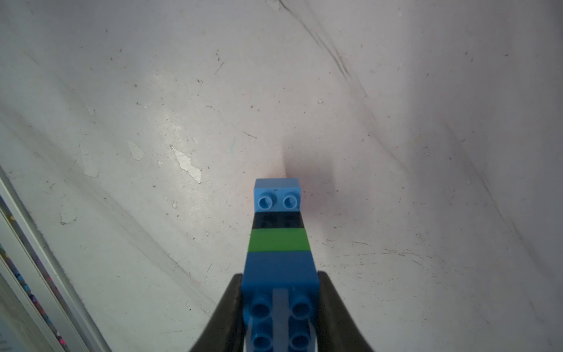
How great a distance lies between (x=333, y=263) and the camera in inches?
8.53

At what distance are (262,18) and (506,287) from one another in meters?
0.373

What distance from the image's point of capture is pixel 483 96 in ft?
0.560

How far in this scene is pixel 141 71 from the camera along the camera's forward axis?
0.159 meters

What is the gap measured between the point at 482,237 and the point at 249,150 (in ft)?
0.853

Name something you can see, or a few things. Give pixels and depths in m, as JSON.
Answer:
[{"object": "light blue brick", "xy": [276, 198], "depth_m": 0.132}]

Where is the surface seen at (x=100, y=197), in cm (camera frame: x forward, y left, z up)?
(18.9, 17.0, -2.2)

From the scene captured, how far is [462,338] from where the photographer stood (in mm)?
254

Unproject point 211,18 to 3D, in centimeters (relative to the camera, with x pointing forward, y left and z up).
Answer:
(15.0, 5.1, 10.9)

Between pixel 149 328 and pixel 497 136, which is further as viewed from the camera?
pixel 149 328

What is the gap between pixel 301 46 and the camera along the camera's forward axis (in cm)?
15.7

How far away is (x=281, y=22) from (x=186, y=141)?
12.0cm

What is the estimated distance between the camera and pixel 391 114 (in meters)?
0.173

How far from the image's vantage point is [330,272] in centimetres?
22.0

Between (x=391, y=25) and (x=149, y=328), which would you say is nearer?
(x=391, y=25)

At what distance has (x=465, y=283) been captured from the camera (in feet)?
0.748

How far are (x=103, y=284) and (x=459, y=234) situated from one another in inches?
15.36
